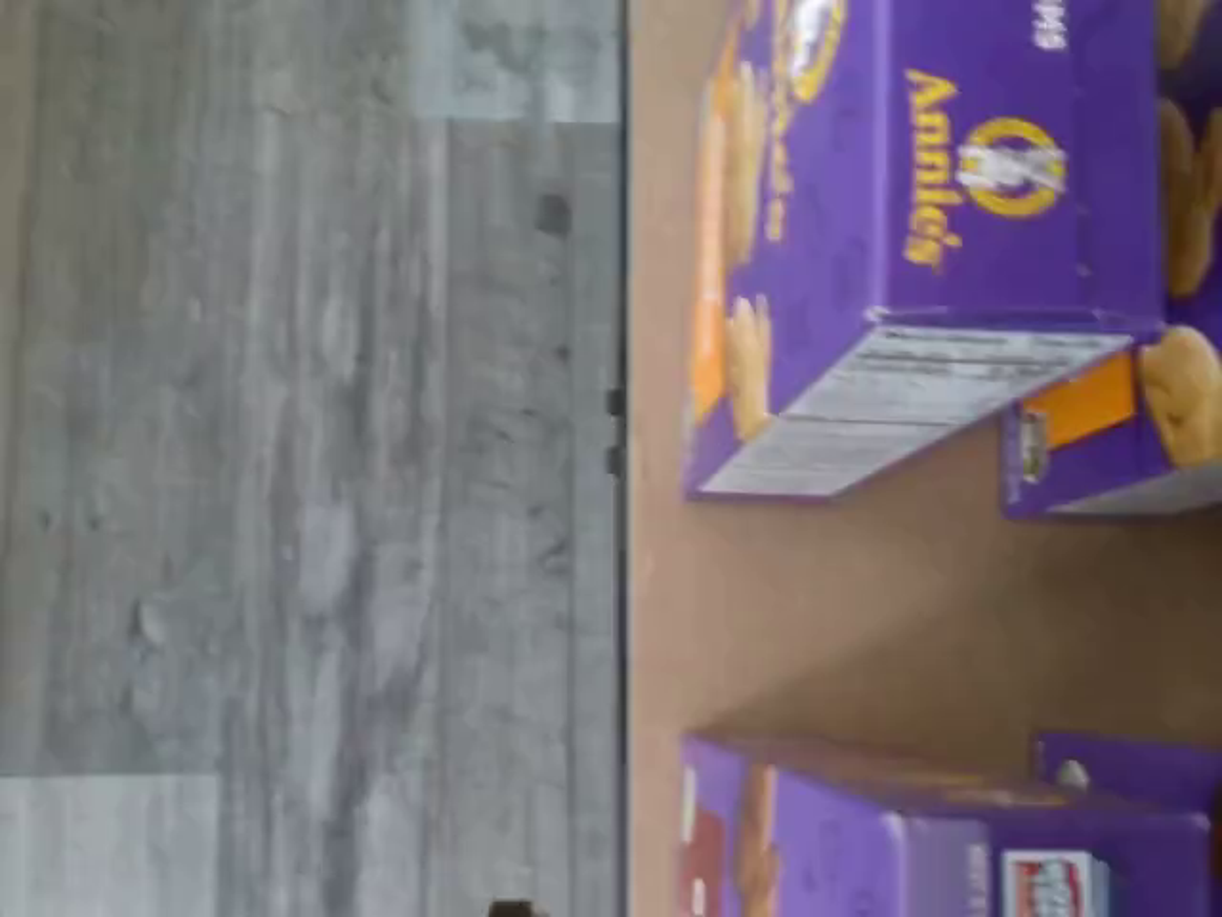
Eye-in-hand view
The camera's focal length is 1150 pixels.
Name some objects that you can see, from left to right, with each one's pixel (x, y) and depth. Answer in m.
- purple cracker box: [806, 828]; 0.203 m
- purple cracker box: [917, 220]; 0.175 m
- purple cracker box: [1138, 430]; 0.297 m
- purple cracker box: [1163, 774]; 0.291 m

